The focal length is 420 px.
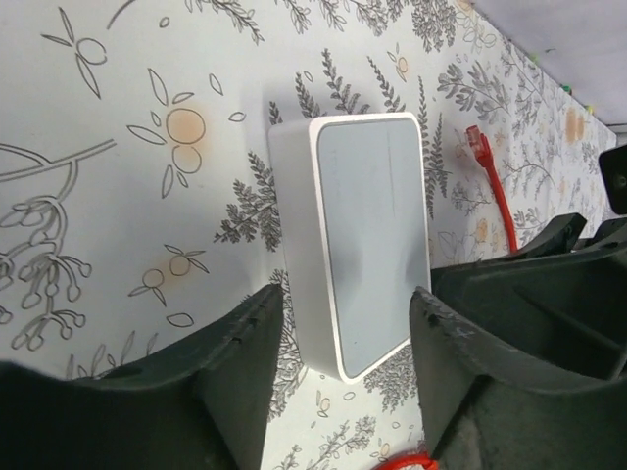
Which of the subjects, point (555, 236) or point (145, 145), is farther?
point (555, 236)

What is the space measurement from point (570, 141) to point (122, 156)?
46.1 cm

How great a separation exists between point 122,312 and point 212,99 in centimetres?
7.1

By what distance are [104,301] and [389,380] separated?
0.504 feet

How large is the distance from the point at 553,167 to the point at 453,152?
0.209 metres

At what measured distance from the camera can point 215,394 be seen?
7.7 centimetres

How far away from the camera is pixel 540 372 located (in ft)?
0.224

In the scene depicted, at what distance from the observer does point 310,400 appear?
0.595 feet

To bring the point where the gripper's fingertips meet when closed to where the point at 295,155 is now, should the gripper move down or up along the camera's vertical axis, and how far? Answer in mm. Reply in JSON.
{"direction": "up", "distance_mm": 48}

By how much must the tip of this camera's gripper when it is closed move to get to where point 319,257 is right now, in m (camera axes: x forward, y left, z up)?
(0.004, 0.008, 0.012)

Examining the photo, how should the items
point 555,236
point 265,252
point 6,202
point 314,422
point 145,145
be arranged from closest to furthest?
point 6,202 < point 145,145 < point 265,252 < point 314,422 < point 555,236

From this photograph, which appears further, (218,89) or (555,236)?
(555,236)

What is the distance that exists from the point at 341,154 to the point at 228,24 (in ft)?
0.185

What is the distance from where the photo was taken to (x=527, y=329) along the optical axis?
0.577 feet

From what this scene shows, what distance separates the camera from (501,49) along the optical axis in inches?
11.46

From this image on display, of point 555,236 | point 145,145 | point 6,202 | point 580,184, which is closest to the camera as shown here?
point 6,202

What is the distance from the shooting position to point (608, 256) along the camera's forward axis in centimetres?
17.5

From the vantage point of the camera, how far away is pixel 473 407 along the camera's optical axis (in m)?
0.066

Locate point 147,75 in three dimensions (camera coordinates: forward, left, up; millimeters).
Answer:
(125, 47, 46)

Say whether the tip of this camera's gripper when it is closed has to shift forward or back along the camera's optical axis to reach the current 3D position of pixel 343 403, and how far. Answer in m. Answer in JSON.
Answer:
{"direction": "forward", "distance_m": 0.048}

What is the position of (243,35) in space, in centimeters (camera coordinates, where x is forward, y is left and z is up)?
(14.6, 2.4, 6.8)

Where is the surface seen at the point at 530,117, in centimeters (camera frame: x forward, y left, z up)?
(34.0, -18.3, 9.9)

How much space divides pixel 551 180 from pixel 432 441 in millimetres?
372

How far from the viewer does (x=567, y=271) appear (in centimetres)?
17.9

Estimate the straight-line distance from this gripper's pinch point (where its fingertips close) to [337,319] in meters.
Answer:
0.015

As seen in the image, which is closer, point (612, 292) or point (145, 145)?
point (145, 145)

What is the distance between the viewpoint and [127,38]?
0.121m
